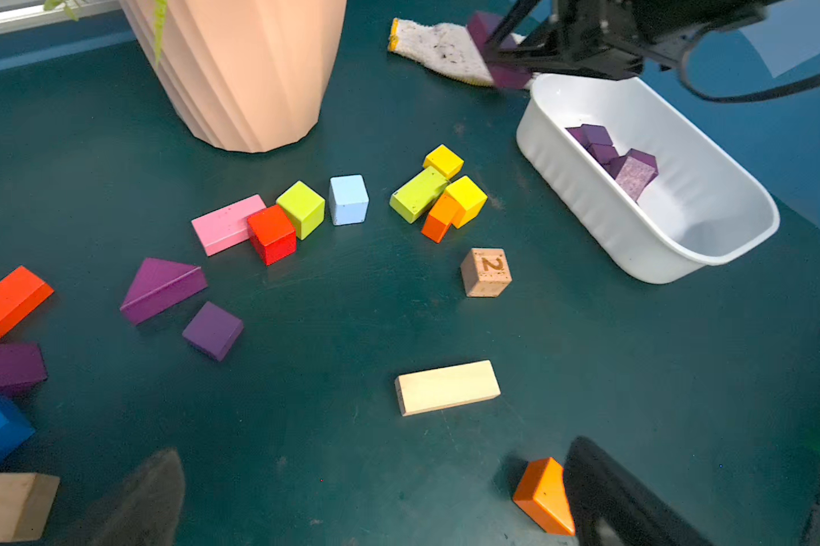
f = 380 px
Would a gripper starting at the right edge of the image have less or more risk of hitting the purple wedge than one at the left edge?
less

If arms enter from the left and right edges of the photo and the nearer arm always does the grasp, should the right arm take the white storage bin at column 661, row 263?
yes

